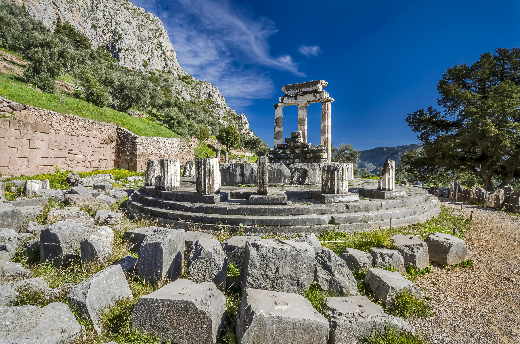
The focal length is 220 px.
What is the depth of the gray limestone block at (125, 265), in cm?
331.2
